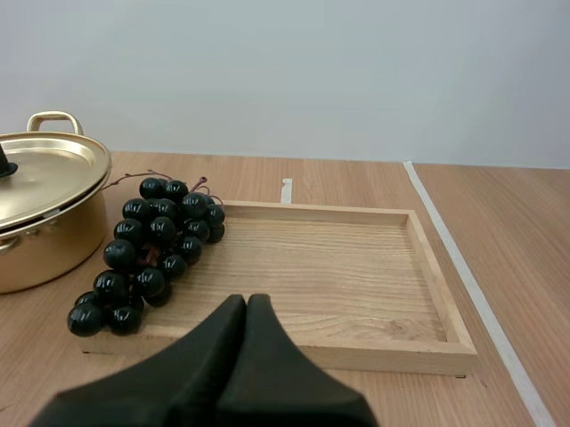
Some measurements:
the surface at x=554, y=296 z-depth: 283 millimeters
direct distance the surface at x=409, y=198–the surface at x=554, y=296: 167 millimeters
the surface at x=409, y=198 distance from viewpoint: 400 millimeters
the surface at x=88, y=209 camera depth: 280 millimeters
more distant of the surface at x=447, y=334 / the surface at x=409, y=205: The surface at x=409, y=205
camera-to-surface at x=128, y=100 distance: 438 millimeters
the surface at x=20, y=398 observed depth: 207 millimeters
